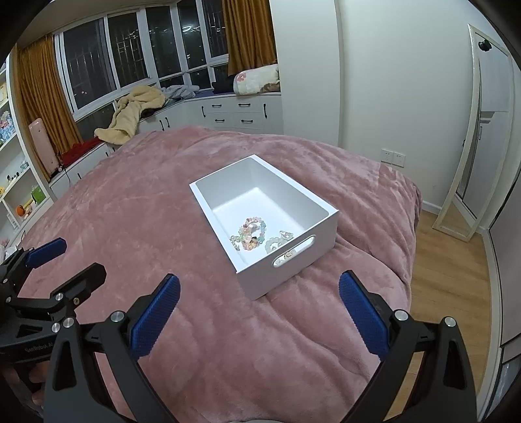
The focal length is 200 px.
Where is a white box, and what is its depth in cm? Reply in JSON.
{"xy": [246, 188], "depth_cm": 54.5}
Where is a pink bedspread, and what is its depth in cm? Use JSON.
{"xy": [288, 356], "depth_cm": 22.2}
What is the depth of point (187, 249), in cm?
42.3
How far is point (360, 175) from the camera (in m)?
0.493
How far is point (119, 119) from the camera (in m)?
1.576
